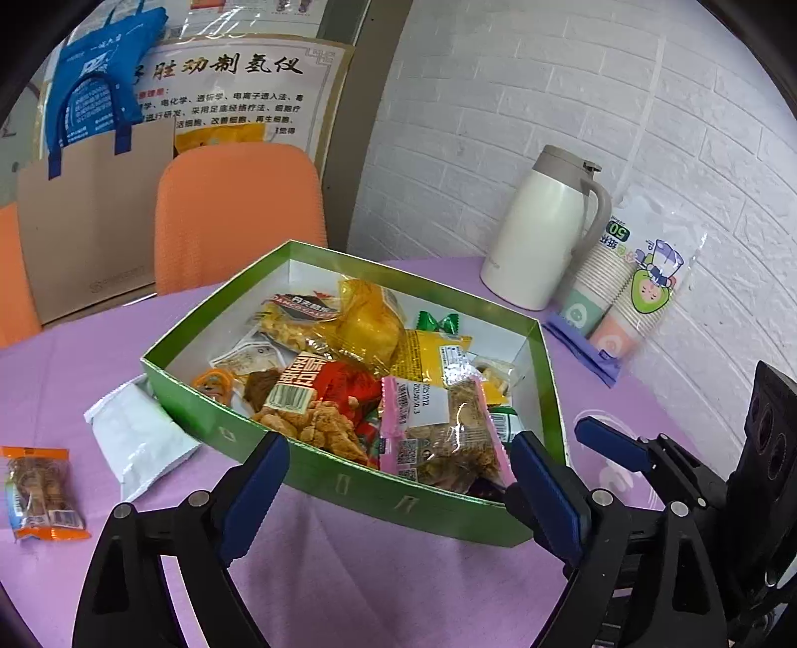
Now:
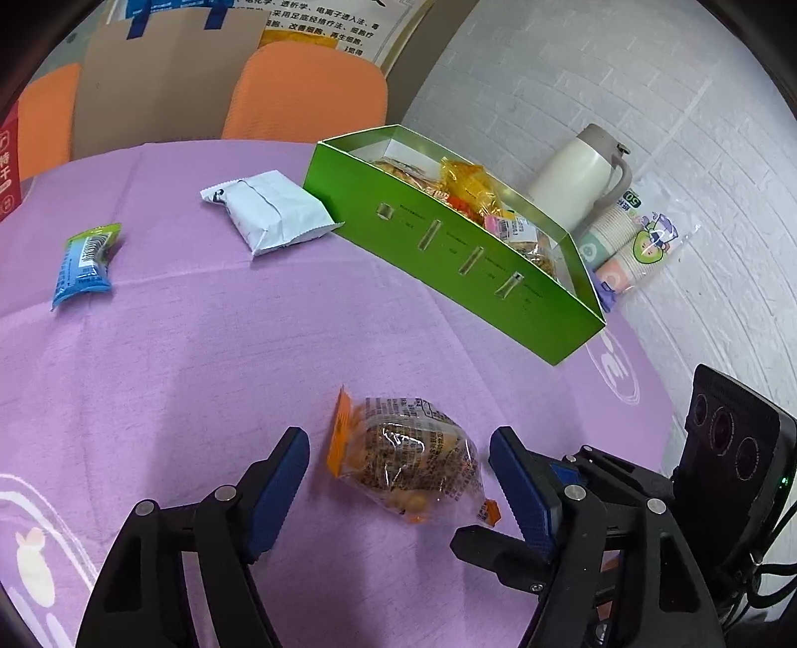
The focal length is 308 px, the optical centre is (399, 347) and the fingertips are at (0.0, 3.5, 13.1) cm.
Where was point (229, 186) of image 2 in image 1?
[97, 414]
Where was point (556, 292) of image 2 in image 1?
[468, 505]
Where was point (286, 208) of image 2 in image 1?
[137, 446]
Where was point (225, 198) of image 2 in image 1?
[94, 431]
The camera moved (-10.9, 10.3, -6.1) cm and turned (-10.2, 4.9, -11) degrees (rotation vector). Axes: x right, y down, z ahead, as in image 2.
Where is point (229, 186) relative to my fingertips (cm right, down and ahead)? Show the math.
Same point in image 1: (97, 414)
Lens distortion: too large to triangulate
Estimated depth ~ 18.2 cm
Right of the camera ~ -12.8 cm
Down from the camera ~ -12.1 cm
Offset = (right, down, depth) - fingertips = (-12.8, -12.1, 18.2) - (0.0, 3.5, 13.1) = (-12.8, -15.6, 5.1) cm
Would closing now pinch that exact spot? no
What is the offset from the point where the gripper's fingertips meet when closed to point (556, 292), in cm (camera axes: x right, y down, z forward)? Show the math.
Same point in image 1: (468, 505)
Lens distortion: too large to triangulate
Estimated depth ~ 21.3 cm
Right of the camera ~ 12.1 cm
Down from the camera ~ -4.3 cm
Offset = (right, down, depth) - fingertips = (12.1, -4.3, 21.3) - (0.0, 3.5, 13.1) = (12.1, -7.8, 8.2) cm
Would closing now pinch that exact spot? no
